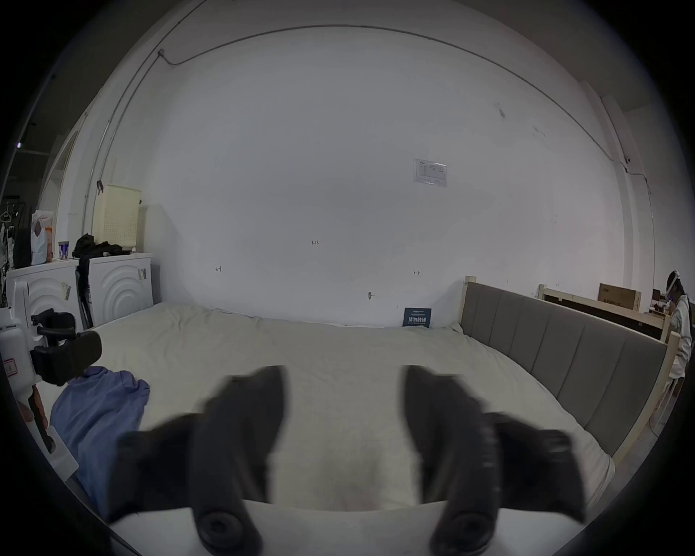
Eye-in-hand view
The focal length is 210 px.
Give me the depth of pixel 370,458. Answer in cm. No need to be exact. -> about 32 centimetres
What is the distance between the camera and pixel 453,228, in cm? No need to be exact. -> about 116 centimetres
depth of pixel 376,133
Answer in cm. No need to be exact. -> about 109 centimetres
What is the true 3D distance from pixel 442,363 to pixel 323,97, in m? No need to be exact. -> about 1.69 metres
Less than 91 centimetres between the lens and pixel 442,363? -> yes
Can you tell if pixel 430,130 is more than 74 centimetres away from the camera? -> yes
